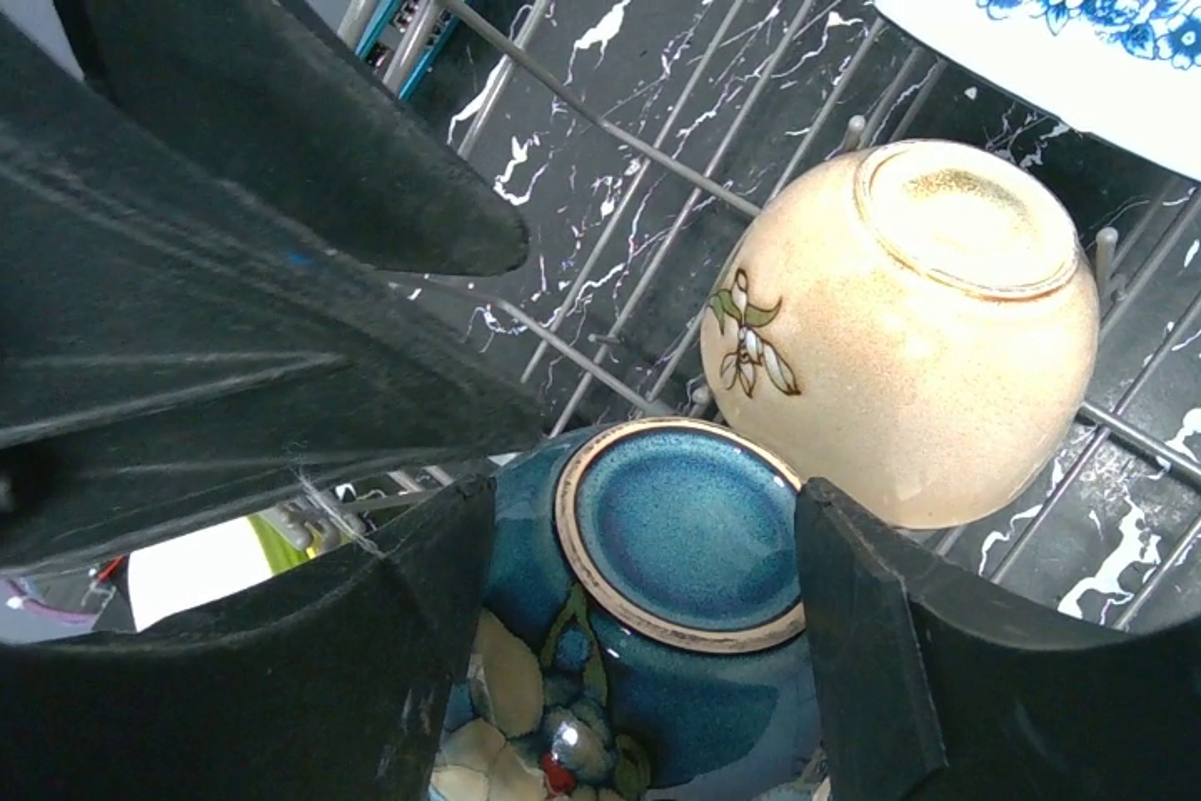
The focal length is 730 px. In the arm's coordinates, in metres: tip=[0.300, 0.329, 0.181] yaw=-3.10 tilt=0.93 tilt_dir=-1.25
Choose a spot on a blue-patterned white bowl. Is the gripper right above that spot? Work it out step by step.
Blue-patterned white bowl: pixel (1173, 75)
Going straight down, the gripper lands at: (645, 492)
Error right in the image ≈ 0.106 m
Error up in the image ≈ 0.088 m
Image right, in the arm's axes = (cos(yaw), sin(yaw)) = (cos(-3.10), sin(-3.10)) = (-0.999, -0.042)
Image up, in the arm's axes = (-sin(yaw), cos(yaw)) = (0.042, -0.999)
Move = error right · image right + error up · image up = 0.106 · (-0.999, -0.042) + 0.088 · (0.042, -0.999) = (-0.102, -0.092) m
Target = tip + move = (0.300, 0.329) + (-0.102, -0.092) = (0.198, 0.237) m
Length of the move = √((-0.102)² + (-0.092)²) = 0.137 m
Lined up (within 0.02 m)? 0.137 ≥ 0.02, so no
